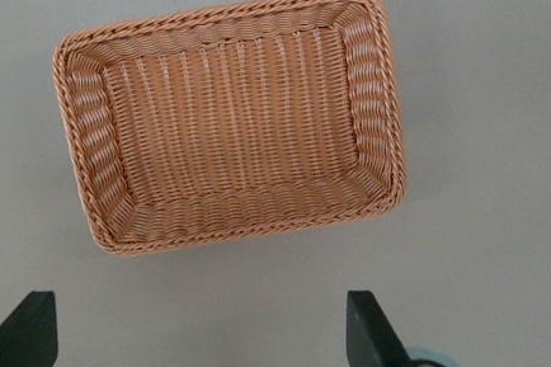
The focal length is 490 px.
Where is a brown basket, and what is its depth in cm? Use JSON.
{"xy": [239, 120], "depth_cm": 56.4}
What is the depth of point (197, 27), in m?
0.497
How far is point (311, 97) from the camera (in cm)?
56.1
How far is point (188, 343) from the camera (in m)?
0.611
